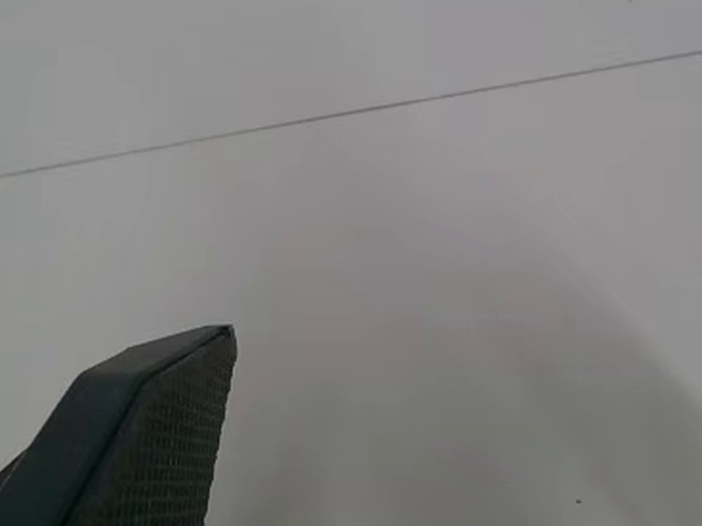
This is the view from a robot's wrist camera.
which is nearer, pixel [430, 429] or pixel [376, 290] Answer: pixel [430, 429]
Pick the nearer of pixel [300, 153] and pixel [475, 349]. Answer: pixel [475, 349]
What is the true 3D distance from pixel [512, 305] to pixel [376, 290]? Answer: 2.7 centimetres
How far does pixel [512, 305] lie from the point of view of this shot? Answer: 14.8 centimetres
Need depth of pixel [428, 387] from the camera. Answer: 13.7 centimetres
